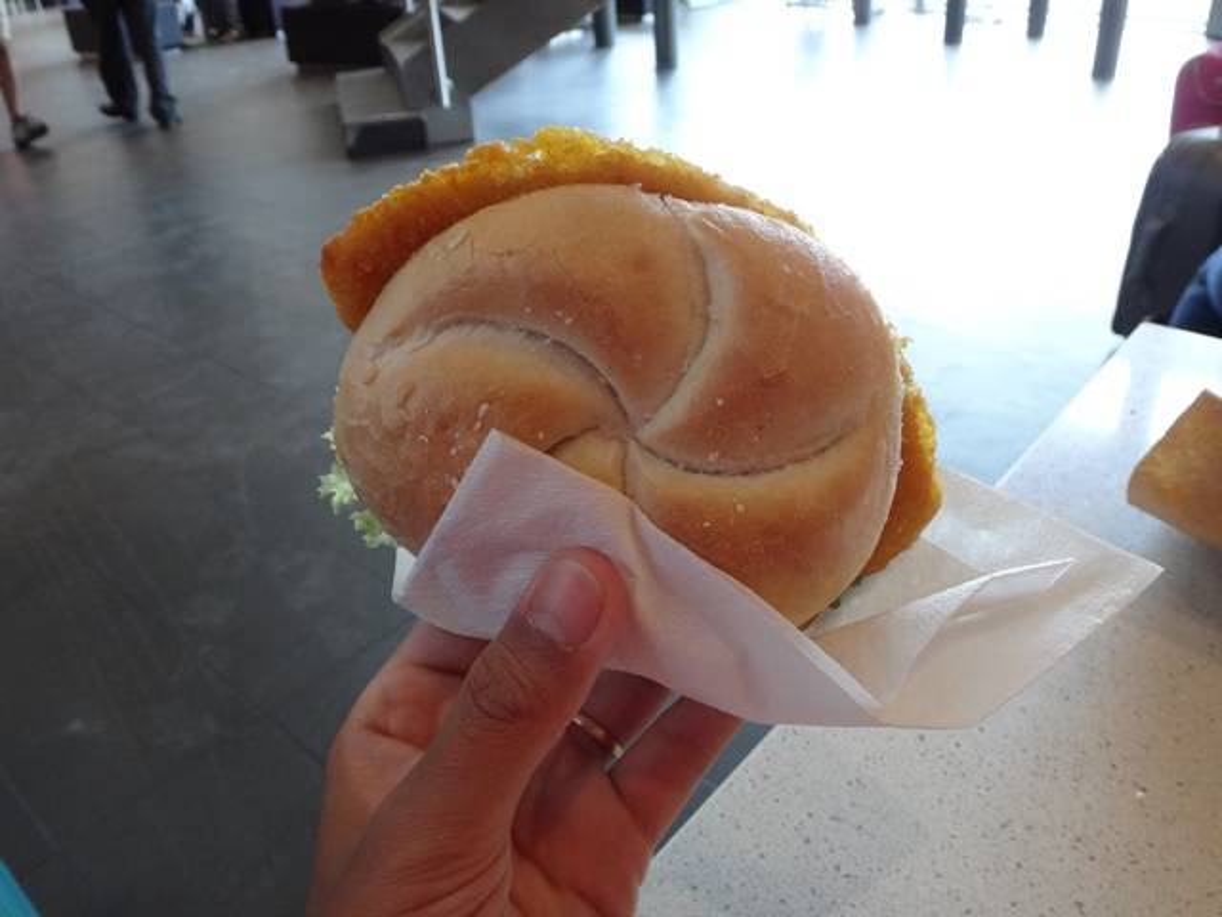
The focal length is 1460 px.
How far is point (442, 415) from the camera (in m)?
0.288
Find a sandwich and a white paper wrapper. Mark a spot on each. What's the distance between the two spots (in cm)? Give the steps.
Sandwich: at (631, 363), depth ~ 28.3 cm
White paper wrapper: at (743, 646), depth ~ 28.8 cm
Difference in the image plane ~ 5.9 cm
Depth difference = 28.8 - 28.3 = 0.5 cm
Total distance = sqrt(difference in the image plane**2 + depth difference**2) = sqrt(5.9**2 + 0.5**2) = 5.9 cm
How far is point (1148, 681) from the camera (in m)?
0.363
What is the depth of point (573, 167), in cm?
30.1
